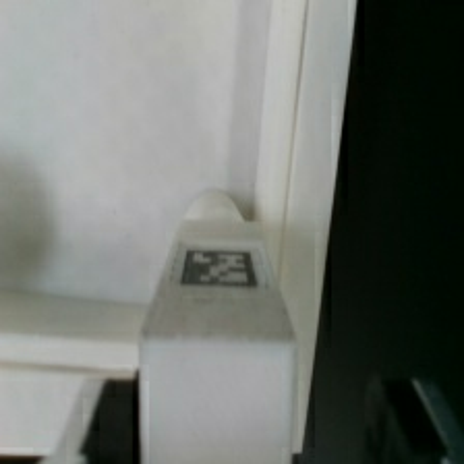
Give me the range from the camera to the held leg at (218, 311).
6.4cm
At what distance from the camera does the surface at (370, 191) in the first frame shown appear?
17.4cm
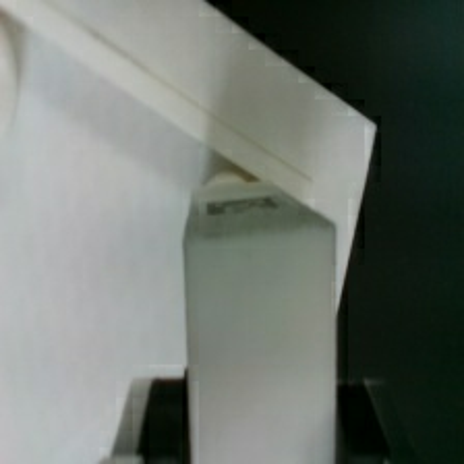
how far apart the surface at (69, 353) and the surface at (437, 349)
17.9cm
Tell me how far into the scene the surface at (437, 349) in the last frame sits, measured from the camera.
16.5cm
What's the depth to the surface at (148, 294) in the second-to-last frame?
15.4cm
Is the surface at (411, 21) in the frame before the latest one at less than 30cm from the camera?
yes
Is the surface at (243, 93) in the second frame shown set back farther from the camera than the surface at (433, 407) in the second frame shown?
no
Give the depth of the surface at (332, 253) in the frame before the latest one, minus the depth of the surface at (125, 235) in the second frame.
2.5cm
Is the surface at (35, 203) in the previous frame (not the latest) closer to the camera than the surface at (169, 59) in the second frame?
no
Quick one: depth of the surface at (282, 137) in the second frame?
12.4cm
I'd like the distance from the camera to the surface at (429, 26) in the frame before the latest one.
16.9cm
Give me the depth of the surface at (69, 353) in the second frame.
15.2cm
